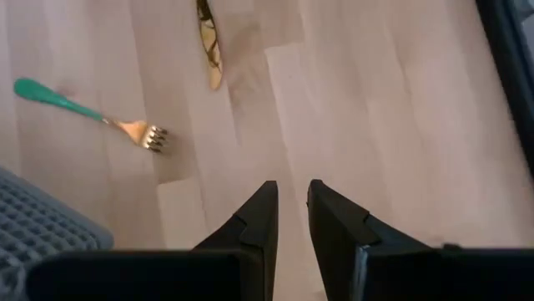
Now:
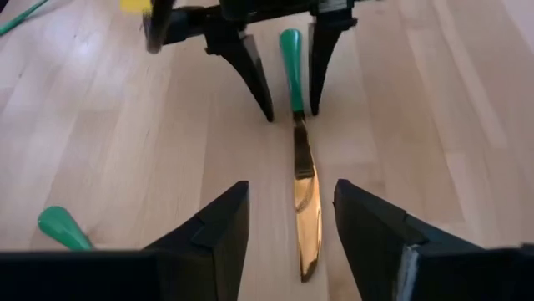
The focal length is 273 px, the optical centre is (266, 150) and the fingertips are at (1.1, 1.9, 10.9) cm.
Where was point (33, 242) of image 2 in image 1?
[20, 110]
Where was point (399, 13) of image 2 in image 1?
out of view
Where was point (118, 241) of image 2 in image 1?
[83, 91]
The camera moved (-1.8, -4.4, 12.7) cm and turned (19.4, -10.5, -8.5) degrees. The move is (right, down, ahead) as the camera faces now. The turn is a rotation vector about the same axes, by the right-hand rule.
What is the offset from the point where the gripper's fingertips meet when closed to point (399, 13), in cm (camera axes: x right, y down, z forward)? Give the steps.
Match in image 1: out of view, so can't triangulate
Estimated depth ≈ 27.1 cm
Right of the camera ≈ 13.4 cm
Down from the camera ≈ -13.7 cm
Offset = (right, down, depth) - fingertips = (13.4, -13.7, 27.1) - (1.1, 1.9, 10.9) = (12.3, -15.6, 16.2) cm
Would closing now pinch that exact spot? no
